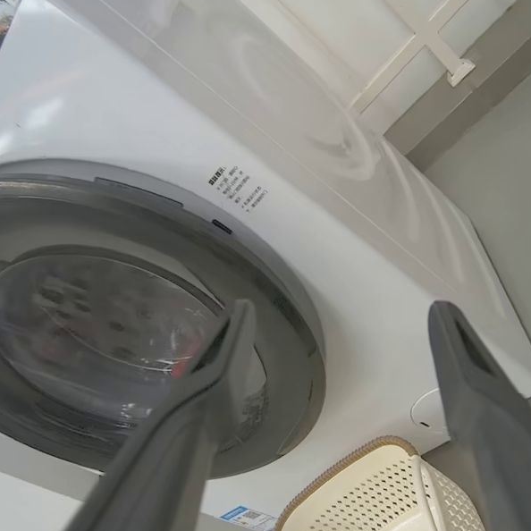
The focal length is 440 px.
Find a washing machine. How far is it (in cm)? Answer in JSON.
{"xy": [80, 168], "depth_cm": 37.5}
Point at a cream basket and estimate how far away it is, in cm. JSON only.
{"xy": [353, 523], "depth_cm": 65.0}
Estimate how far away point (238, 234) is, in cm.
40.9
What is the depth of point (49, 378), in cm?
58.3
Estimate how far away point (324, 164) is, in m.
0.483
